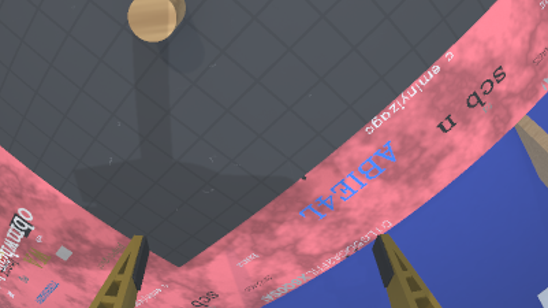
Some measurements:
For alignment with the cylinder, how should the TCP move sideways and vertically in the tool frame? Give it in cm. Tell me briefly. 4.5 cm left and 8.2 cm up should do it.
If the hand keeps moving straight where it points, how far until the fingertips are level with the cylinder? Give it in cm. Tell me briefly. Still 5.0 cm.
